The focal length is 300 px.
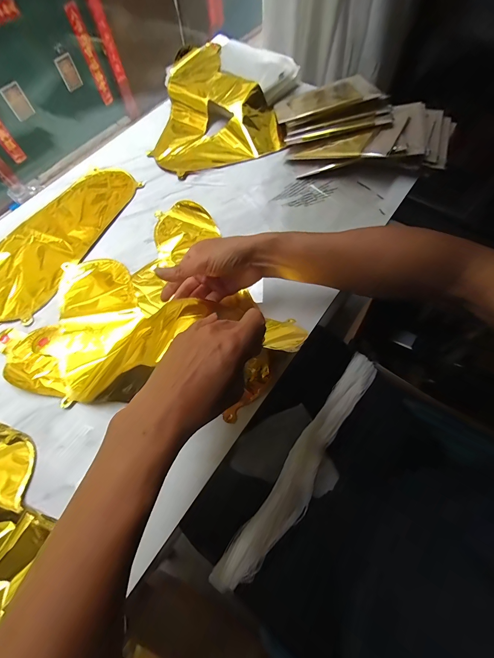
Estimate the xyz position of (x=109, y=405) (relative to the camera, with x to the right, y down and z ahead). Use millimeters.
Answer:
(-183, 102, 391)

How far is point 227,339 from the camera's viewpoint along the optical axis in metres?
0.259

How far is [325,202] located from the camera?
53.8cm

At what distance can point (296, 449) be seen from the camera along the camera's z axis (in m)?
0.547

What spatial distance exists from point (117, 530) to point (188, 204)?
481mm

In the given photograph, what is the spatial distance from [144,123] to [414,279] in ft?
2.204

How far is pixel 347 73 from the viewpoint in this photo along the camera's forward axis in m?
0.844

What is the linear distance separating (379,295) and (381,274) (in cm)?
3.1

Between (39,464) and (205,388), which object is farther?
(39,464)

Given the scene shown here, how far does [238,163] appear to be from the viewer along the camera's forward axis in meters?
0.603

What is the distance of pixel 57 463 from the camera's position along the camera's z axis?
360mm

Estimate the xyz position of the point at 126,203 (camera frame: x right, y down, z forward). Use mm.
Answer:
(-231, -239, 566)

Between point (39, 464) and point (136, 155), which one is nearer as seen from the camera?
point (39, 464)

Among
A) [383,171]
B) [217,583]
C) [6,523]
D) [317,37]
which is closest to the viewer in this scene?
[6,523]

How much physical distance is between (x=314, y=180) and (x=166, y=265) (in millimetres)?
323

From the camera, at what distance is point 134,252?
0.506 m

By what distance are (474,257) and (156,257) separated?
0.439 m

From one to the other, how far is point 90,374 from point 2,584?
232 mm

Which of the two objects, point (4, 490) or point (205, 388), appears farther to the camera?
point (4, 490)

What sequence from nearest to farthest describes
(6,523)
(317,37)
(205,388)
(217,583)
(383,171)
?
(205,388)
(6,523)
(217,583)
(383,171)
(317,37)

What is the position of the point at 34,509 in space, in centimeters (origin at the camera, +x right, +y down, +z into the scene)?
(-24.5, 20.9, 33.9)

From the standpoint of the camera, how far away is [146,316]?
450mm

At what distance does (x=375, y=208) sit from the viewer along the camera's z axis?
1.736 feet
